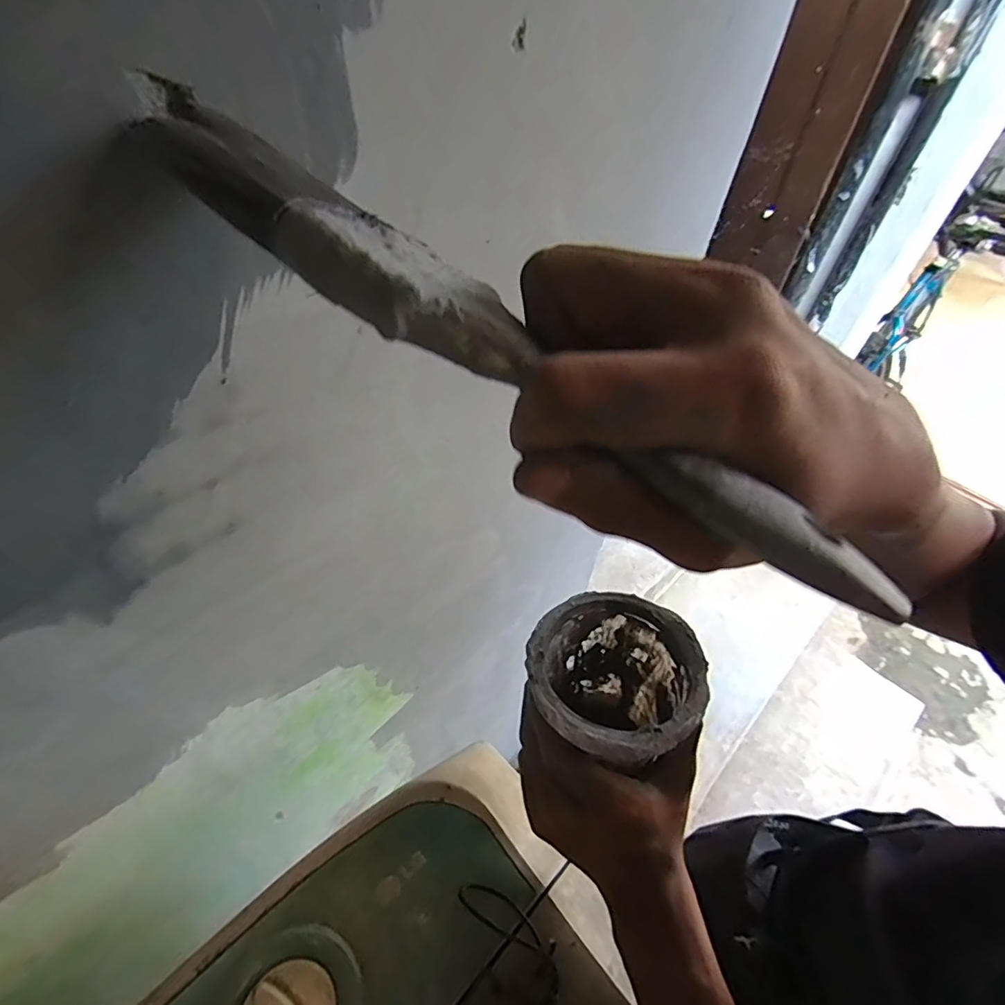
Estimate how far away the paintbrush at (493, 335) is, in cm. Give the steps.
Opposite edges: (139, 118), (906, 620)
Real span across the view ≈ 23.4 cm
Apparent span = √((906 − 139)² + (620 − 118)²) = 917 px
Focal length ≈ 520 px
Distance = focal length × real span ÷ apparent span = 520 × 23.4 ÷ 917 = 13.3 cm
